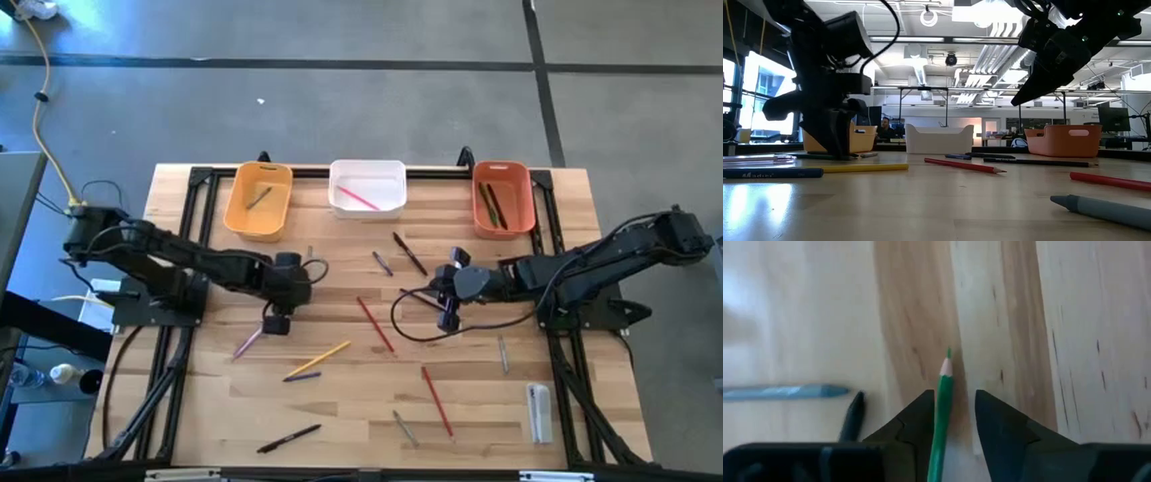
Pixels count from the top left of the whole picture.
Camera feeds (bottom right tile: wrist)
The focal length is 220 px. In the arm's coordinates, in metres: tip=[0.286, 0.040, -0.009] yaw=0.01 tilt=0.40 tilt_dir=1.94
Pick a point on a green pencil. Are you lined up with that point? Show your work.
Green pencil: pixel (942, 416)
Spot straight below the gripper: (958, 400)
Offset right in the picture ≈ -0.008 m
Offset up in the picture ≈ -0.008 m
Picture right, in the arm's axes = (cos(yaw), sin(yaw)) = (cos(0.01), sin(0.01)) = (1.000, 0.010)
Picture up, in the arm's axes = (-sin(yaw), cos(yaw)) = (-0.010, 1.000)
Move = offset right * picture right + offset up * picture up = -0.008 * (1.000, 0.010) + (-0.008) * (-0.010, 1.000) = (-0.008, -0.008) m
Goal = tip + move = (0.286, 0.040) + (-0.008, -0.008) = (0.278, 0.032) m
Length of the move = sqrt((-0.008)^2 + (-0.008)^2) = 0.011 m
Lined up (within 0.02 m)? 0.011 < 0.02, so yes
